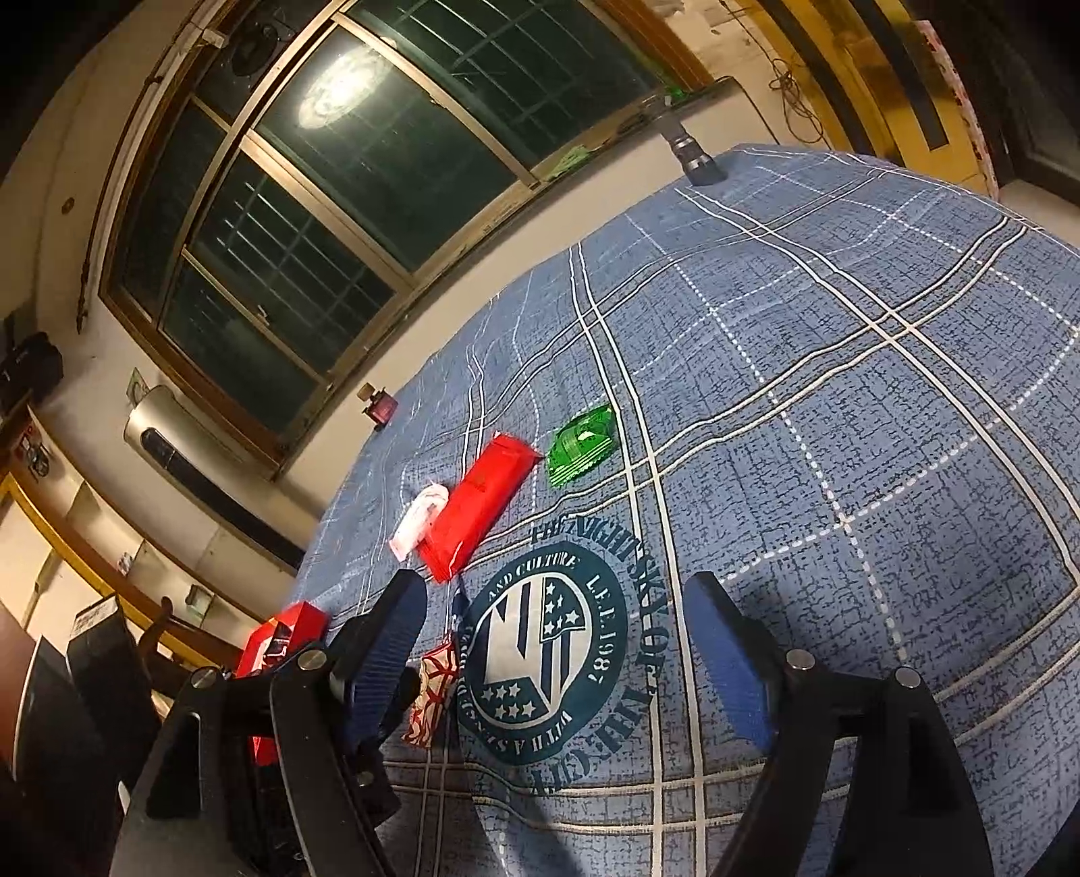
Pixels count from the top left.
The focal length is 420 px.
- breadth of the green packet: 49 millimetres
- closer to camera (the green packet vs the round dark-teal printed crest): The round dark-teal printed crest
